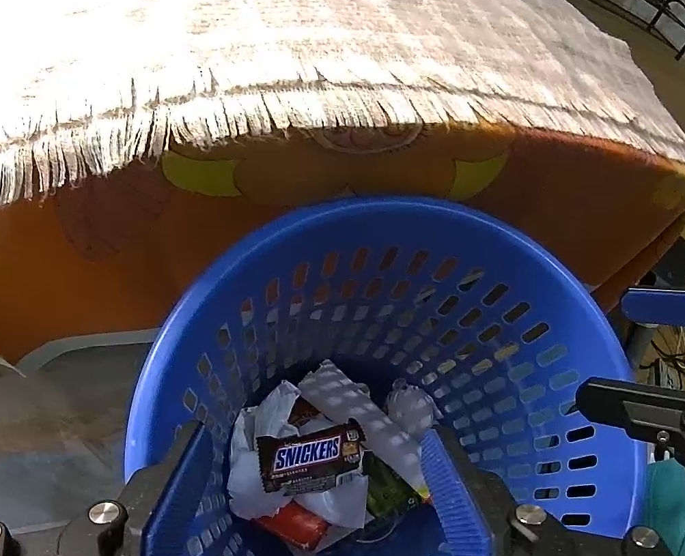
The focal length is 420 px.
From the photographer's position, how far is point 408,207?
0.204m

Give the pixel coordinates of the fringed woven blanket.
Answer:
[244, 30]

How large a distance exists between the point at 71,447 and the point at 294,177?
355 millimetres

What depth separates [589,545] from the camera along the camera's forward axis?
6.3 centimetres

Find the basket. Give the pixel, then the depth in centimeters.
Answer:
[551,301], 21.8 centimeters

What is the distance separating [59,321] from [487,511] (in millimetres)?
252

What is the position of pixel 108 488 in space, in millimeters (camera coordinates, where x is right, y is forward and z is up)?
(-225, 322, -198)

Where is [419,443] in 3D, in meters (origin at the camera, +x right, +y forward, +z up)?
(0.069, 0.344, -0.143)

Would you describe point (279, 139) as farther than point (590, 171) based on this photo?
No

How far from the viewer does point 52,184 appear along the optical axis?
0.407 ft

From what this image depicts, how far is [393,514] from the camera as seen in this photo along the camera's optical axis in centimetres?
32.8

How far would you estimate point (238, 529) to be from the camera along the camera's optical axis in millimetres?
274

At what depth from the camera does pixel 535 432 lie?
25.3 cm

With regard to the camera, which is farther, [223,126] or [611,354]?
[611,354]

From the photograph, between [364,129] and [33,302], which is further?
[33,302]

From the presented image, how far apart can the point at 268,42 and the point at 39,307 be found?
0.613ft

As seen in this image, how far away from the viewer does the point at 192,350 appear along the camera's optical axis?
6.60 inches

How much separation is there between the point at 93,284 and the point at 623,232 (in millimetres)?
403

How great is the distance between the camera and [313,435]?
293mm
